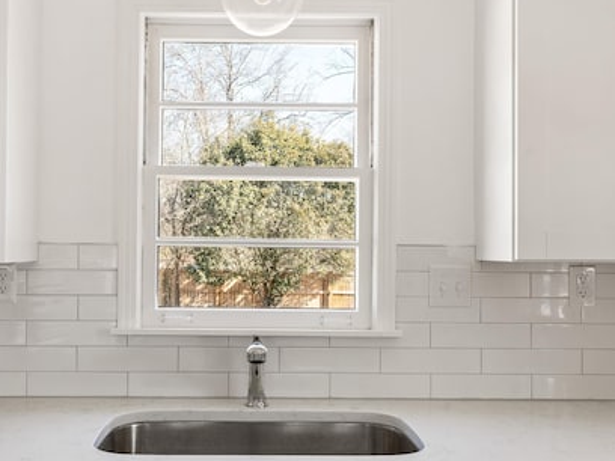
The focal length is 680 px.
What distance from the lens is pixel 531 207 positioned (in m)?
1.85

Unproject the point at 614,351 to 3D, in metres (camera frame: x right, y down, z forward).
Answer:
(0.96, 0.38, 2.19)

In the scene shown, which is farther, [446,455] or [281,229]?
[281,229]

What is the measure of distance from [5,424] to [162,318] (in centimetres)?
59

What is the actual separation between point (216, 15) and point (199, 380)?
1.15 metres

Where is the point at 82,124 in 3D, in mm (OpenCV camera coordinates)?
(-707, -334, 2099)

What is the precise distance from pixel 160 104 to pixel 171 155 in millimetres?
169

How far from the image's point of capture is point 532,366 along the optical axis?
85.5 inches

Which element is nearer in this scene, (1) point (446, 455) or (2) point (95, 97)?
(1) point (446, 455)

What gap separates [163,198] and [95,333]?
0.49 meters

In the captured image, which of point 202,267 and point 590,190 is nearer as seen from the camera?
point 590,190

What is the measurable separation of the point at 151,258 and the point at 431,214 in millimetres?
908

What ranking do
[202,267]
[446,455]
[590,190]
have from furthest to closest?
[202,267], [590,190], [446,455]

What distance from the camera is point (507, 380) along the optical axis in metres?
2.16

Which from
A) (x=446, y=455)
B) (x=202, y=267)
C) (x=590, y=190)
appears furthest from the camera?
(x=202, y=267)

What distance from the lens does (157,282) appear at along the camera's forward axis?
2184 millimetres

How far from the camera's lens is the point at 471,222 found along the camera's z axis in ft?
7.15

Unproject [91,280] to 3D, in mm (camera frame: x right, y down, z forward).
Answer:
(-680, 158, 2088)

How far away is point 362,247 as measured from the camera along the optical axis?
223 centimetres

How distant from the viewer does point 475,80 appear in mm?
2181

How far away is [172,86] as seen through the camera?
223 centimetres

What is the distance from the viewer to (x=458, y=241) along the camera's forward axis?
2.17 m

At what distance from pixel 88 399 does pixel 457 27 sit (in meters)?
1.64
